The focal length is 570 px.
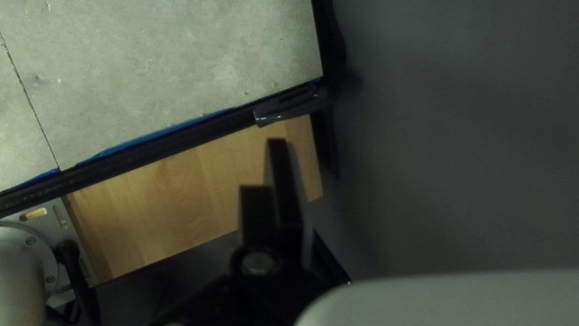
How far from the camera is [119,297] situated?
751mm

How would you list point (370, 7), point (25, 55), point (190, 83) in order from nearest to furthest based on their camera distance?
point (25, 55) → point (370, 7) → point (190, 83)

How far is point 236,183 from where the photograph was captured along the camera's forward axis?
26.22 inches

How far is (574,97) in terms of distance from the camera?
375mm

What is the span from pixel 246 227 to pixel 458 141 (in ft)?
1.326

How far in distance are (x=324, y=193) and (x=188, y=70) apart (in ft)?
0.960

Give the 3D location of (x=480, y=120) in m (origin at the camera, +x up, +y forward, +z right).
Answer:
(0.033, 0.463, 0.145)

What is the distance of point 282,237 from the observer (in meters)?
0.114

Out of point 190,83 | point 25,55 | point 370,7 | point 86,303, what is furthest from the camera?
point 86,303

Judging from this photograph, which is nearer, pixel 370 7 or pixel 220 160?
pixel 370 7

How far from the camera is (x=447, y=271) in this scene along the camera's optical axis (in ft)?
1.909

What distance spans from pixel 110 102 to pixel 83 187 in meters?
0.094

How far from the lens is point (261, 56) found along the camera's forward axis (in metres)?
0.604

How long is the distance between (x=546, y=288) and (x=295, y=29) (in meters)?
0.546

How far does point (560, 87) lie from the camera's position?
38.2cm

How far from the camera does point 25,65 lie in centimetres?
51.0

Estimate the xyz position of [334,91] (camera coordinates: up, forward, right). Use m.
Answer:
(0.079, 0.635, 0.048)

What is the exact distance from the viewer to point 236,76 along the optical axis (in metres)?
0.603

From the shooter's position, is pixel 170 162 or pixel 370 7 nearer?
pixel 370 7

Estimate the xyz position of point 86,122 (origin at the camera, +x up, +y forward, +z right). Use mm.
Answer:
(41, 558, -207)

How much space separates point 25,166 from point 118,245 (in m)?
0.145

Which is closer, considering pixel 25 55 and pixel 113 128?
pixel 25 55

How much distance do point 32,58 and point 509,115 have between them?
41.0 centimetres
